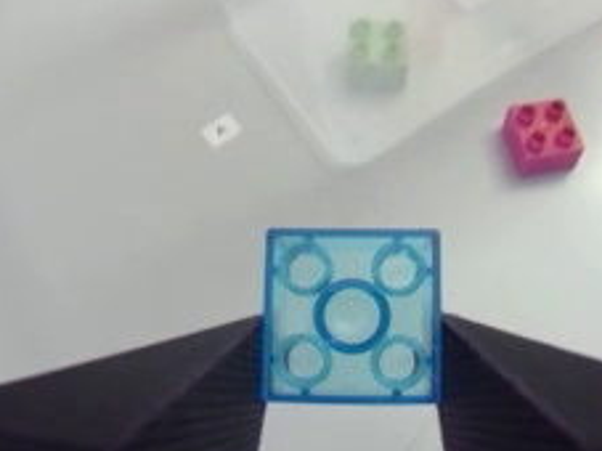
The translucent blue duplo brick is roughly 3 centimetres across.
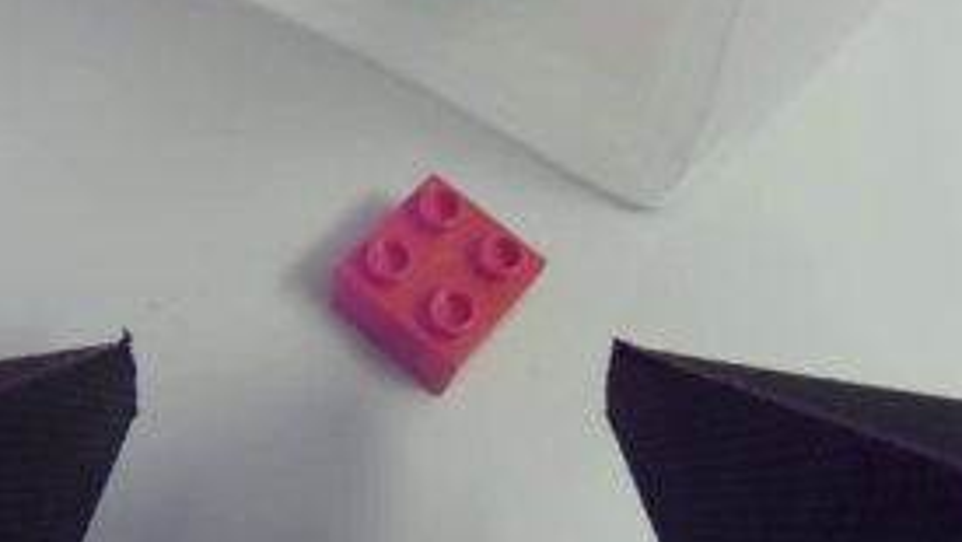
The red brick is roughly 3 centimetres across.
